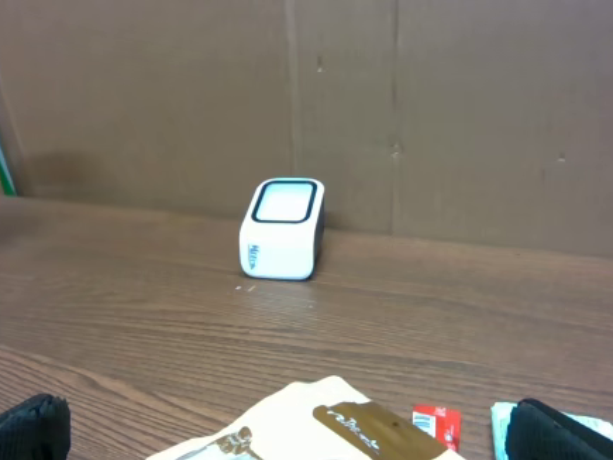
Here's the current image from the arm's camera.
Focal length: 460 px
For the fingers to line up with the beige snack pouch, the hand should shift 1.6 centimeters right.
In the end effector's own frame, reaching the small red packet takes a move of 10.4 centimeters right, 17.5 centimeters down and 17.6 centimeters forward.
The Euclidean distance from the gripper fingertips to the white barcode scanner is 43.4 centimeters.
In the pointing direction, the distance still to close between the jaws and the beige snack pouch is 13.5 centimeters.
